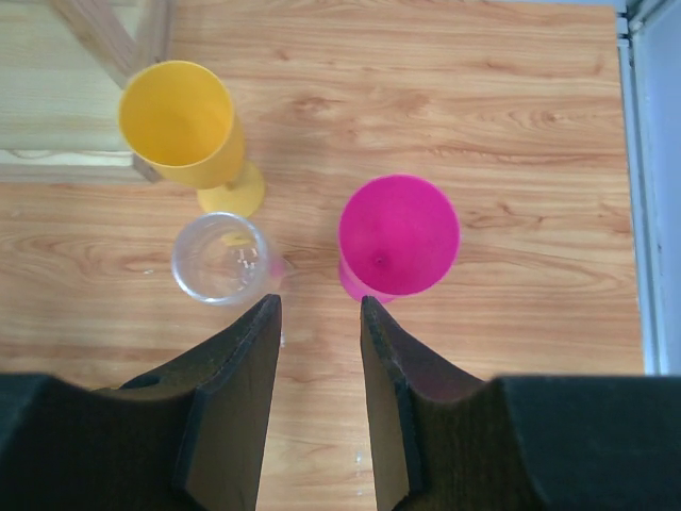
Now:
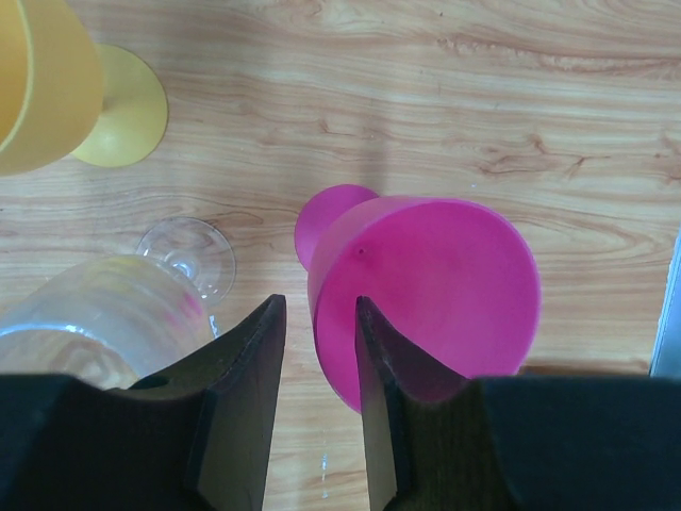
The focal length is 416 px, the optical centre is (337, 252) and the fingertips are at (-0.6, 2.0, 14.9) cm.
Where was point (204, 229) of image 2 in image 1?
[280, 261]
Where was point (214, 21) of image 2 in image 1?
[295, 144]
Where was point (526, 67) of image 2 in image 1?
[488, 162]
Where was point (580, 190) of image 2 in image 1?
[544, 239]
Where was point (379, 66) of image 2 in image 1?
[391, 164]
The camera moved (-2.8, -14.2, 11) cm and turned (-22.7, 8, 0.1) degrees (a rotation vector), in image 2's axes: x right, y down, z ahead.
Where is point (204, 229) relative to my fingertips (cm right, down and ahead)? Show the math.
In image 1: (280, 261)
Lens distortion: small
With the camera's turn undone = (280, 261) rotated by (22.7, -8, -0.1) degrees = (212, 86)
Disparity in y = 86 − 229 = -143 px
Pixels from centre = 86 − 252 = -166 px
Depth = (focal length × move down − pixels from centre × move ahead) / disparity = (416 × (-14.2) − (-166) × 11) / (-143) = (-5907.2 − (-1826)) / (-143) = -4081.2 / (-143) = 28.5 cm
Right of the camera = (x − centre x) × depth / focal length = (204 − 337) × 28.5 / 416 = -9.1 cm
Down from the camera = (y − centre y) × depth / focal length = (229 − 252) × 28.5 / 416 = -1.6 cm
From the fingertips = (right, down, depth) − fingertips = (-9.1, -1.6, 28.5) − (-0.6, 2.0, 14.9) = (-8.5, -3.6, 13.6) cm
Is that point where the fingertips would close? no
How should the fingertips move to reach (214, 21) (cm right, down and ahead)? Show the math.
In image 1: (295, 144)
Lens distortion: small
With the camera's turn undone = (295, 144) rotated by (22.7, -8, -0.1) degrees = (218, -71)
Disparity in y = -71 − 21 = -92 px
Pixels from centre = -71 − 252 = -323 px
Depth = (focal length × move down − pixels from centre × move ahead) / disparity = (416 × (-14.2) − (-323) × 11) / (-92) = (-5907.2 − (-3553)) / (-92) = -2354.2 / (-92) = 25.6 cm
Right of the camera ≈ -7.7 cm
Down from the camera ≈ -14.4 cm
From the fingertips = (right, down, depth) − fingertips = (-7.7, -14.4, 25.6) − (-0.6, 2.0, 14.9) = (-7.1, -16.4, 10.7) cm
Is that point where the fingertips would close? no
